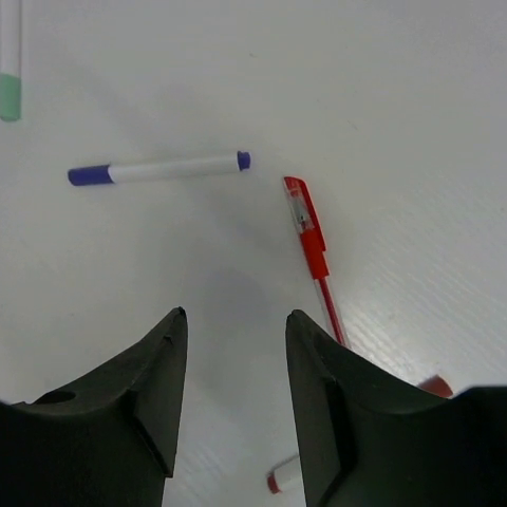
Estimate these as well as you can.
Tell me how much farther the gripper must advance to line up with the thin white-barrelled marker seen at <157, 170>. approximately 143 millimeters
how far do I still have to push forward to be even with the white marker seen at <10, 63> approximately 217 millimeters
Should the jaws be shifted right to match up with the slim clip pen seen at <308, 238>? yes
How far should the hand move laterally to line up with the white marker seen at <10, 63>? left: 162 millimeters
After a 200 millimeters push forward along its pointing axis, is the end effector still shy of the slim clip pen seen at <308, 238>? no
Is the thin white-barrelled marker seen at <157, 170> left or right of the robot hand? left
